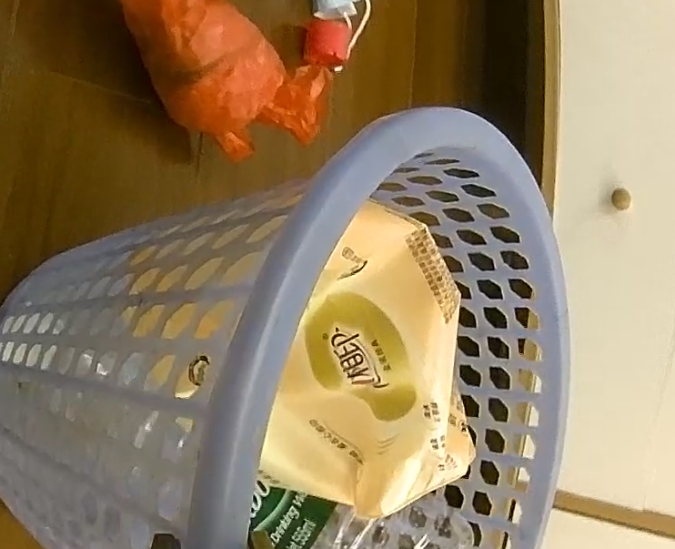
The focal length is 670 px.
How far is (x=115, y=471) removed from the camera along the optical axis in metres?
0.157

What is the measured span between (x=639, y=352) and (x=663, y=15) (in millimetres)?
361

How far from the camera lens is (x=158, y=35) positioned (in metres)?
0.331

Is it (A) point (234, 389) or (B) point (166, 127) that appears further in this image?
(B) point (166, 127)

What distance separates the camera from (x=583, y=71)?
0.704 metres

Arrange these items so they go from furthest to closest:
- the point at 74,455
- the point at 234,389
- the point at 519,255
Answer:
1. the point at 519,255
2. the point at 74,455
3. the point at 234,389

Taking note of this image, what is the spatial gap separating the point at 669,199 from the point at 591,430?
0.814ft

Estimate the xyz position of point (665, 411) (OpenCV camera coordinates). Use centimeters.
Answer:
(33.7, 12.2, 63.3)

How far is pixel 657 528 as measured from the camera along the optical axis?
620 mm

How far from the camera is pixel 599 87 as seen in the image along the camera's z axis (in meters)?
0.694

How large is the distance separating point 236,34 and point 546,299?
214mm

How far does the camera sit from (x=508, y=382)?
265 mm

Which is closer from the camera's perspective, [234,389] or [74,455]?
[234,389]

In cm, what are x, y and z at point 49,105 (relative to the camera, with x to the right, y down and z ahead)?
(-14.3, -9.2, 32.7)

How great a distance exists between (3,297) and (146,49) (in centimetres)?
15.0

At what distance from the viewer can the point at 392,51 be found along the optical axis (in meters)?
0.648

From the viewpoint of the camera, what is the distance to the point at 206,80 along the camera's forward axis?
0.352 m
